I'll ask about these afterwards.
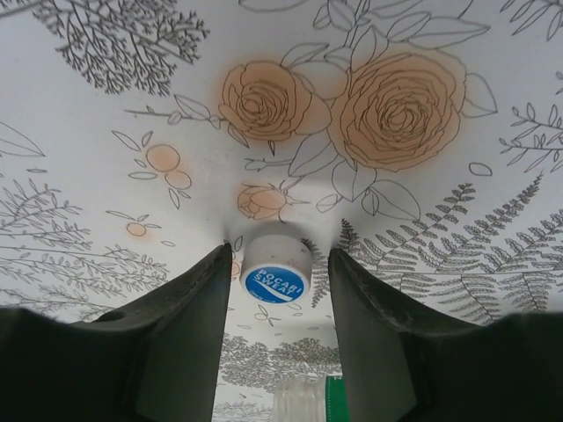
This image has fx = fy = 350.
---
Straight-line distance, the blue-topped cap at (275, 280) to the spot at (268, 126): 6 centimetres.
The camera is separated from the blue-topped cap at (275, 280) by 14 centimetres.
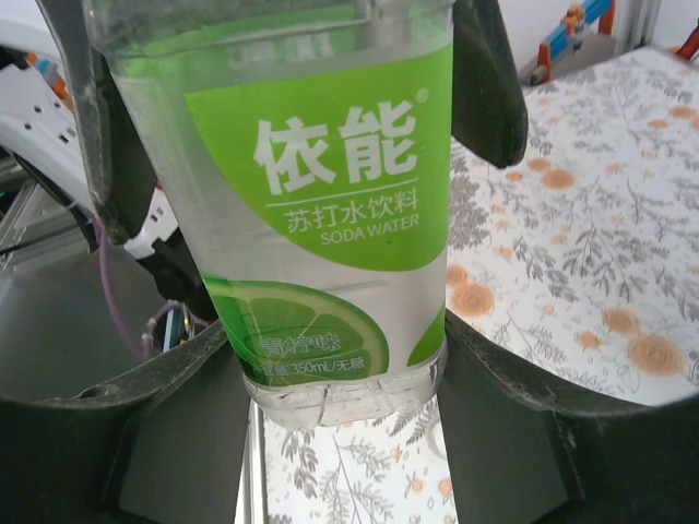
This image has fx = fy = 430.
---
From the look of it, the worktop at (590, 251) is 48 centimetres from the camera.
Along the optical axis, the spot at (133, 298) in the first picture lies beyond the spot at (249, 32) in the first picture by 9 centimetres.
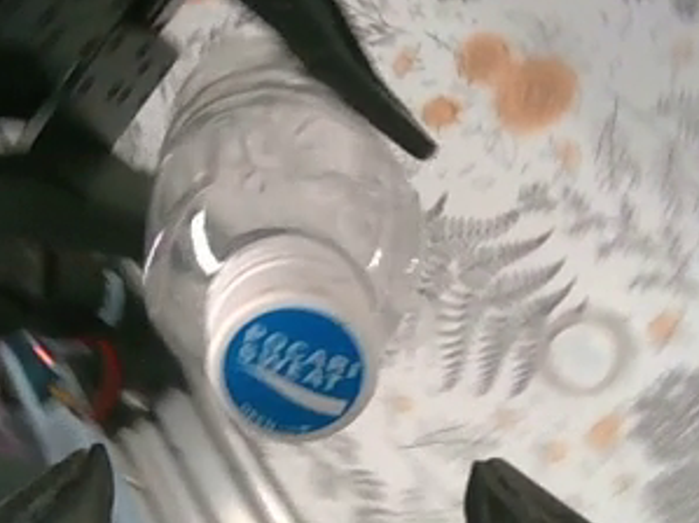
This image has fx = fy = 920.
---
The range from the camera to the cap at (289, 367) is 15 centimetres.
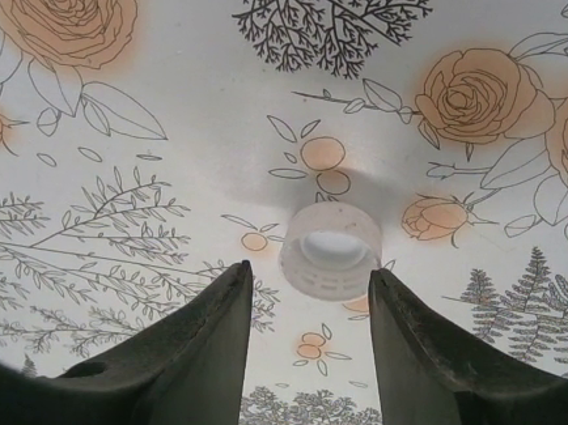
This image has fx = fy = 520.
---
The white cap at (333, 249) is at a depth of 16 centimetres.
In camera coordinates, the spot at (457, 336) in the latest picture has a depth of 9 centimetres.
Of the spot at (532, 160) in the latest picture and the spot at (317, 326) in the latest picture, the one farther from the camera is the spot at (317, 326) in the latest picture.
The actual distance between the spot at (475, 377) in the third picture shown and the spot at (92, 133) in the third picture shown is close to 28 centimetres.
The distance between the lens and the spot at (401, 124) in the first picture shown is 11 centimetres.
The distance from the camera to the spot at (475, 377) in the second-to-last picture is 49 centimetres.
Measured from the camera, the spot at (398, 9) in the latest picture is 12 centimetres away.
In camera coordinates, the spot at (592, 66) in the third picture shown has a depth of 52 centimetres.
